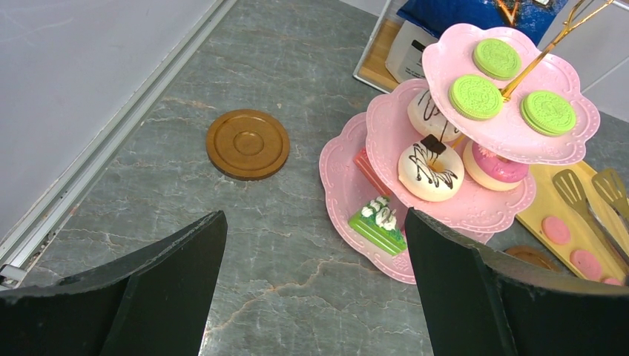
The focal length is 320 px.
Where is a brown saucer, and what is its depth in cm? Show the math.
Position in the image: (248, 144)
Endpoints: (206, 144), (289, 144)
Size in pixels = 289 - 206 = 83 px
Real size ≈ 10.8 cm
Depth = focal length * real size / size in pixels = 320 * 10.8 / 83 = 41.6 cm
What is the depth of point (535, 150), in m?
0.26
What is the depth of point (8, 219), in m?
0.35
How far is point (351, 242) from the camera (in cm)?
38.2
